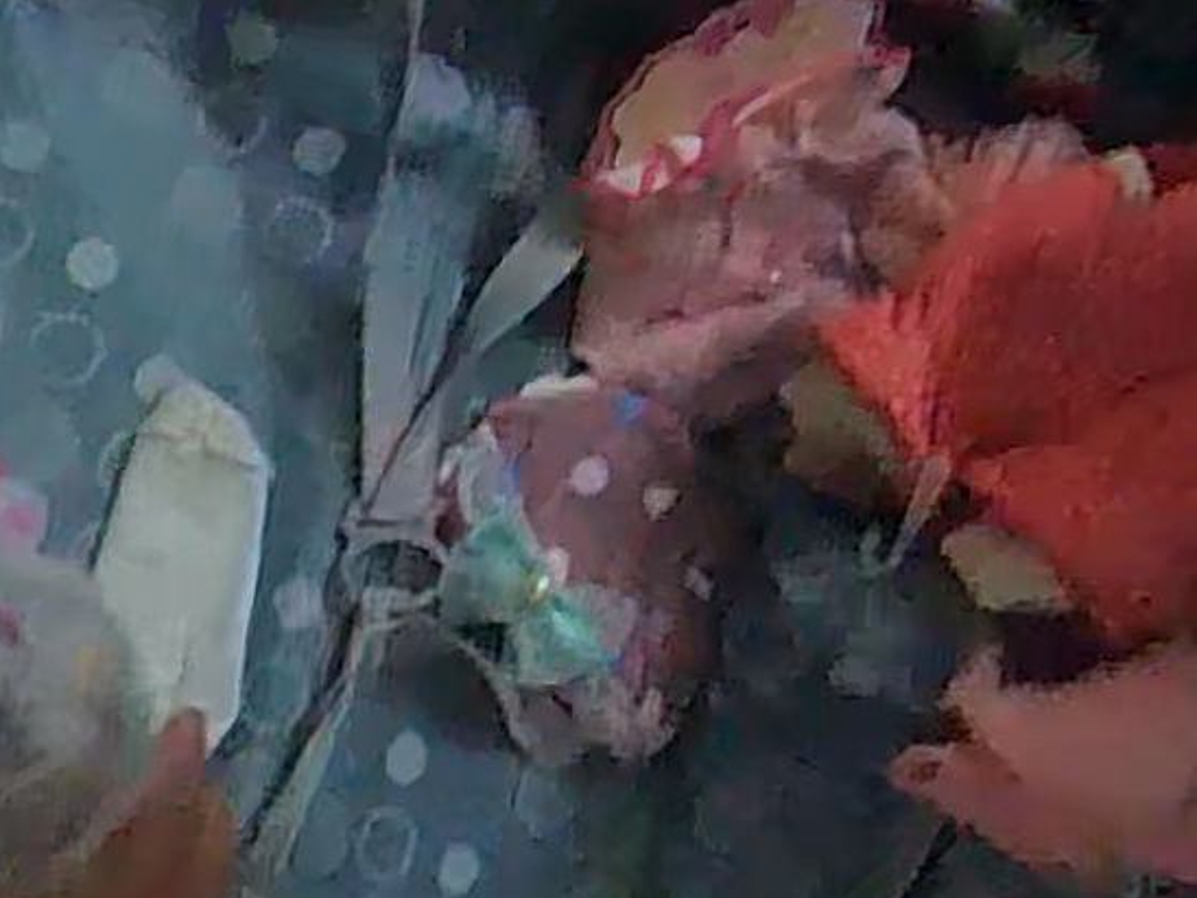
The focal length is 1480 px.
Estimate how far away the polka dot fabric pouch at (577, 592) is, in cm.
53.6
